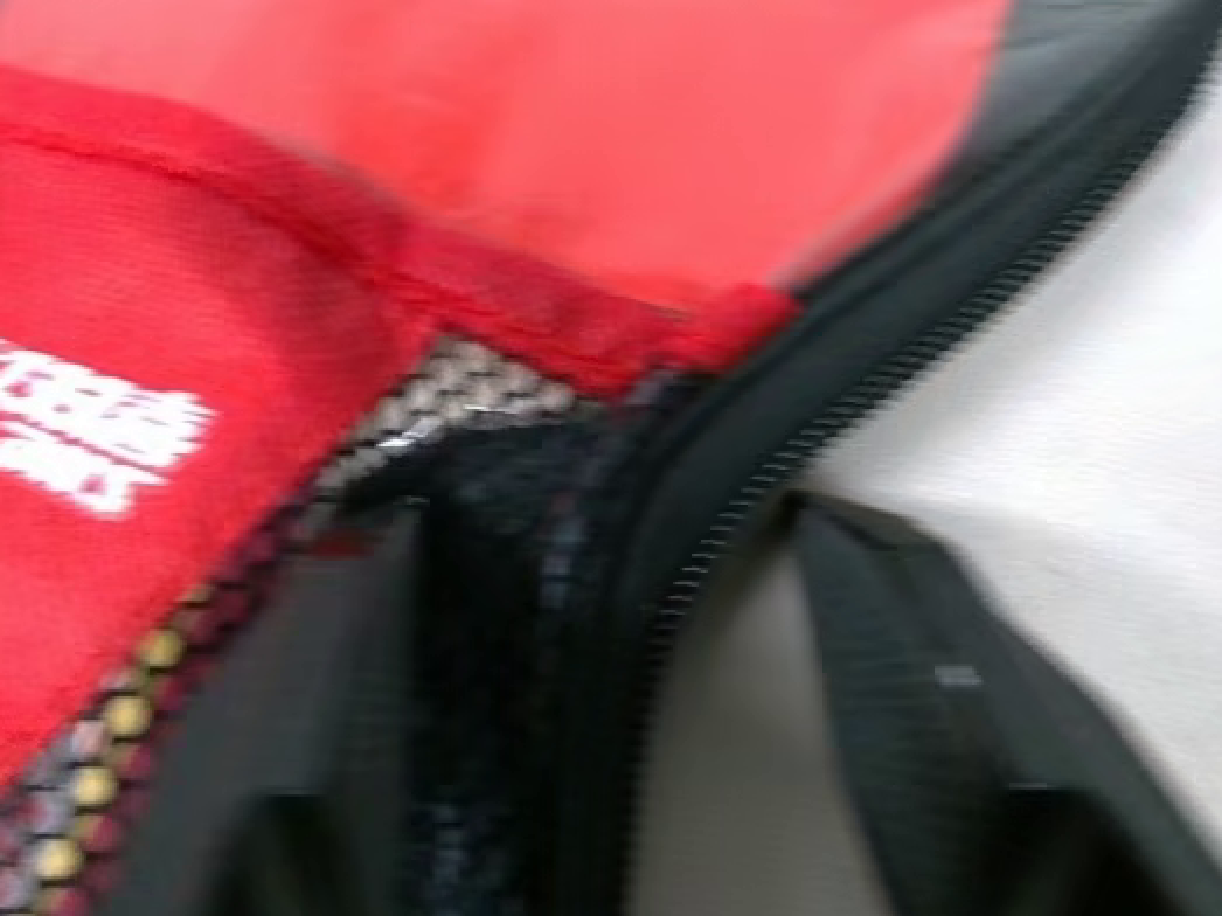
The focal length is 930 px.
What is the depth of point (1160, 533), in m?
0.098
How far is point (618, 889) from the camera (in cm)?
8.5
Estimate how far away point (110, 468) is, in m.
0.092
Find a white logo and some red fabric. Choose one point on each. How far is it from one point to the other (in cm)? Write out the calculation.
White logo: pixel (85, 435), depth: about 9.4 cm
Red fabric: pixel (110, 232), depth: about 10.2 cm
Difference in the image plane: about 2.3 cm
Depth difference = 10.2 - 9.4 = 0.8 cm
Straight-line distance = sqrt(difference in the image plane^2 + depth difference^2) = sqrt(2.3^2 + 0.8^2) = 2.4 cm
